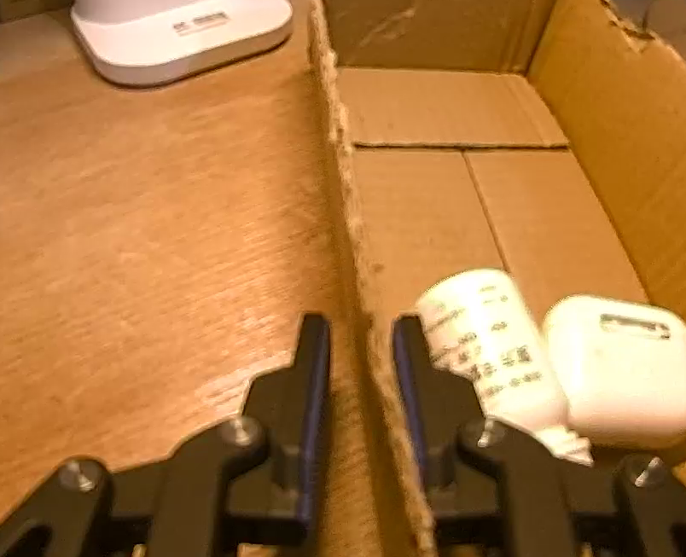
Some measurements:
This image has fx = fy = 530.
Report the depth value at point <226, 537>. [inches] It's roughly 2.7 inches from the lens.
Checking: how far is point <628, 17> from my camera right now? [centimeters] 32.2 centimeters or so.
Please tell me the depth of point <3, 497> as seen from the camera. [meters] 0.111 meters or so.
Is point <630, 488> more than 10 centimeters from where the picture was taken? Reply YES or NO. NO
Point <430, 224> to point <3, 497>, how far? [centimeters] 16.0 centimeters
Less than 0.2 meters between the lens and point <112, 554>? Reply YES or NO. YES
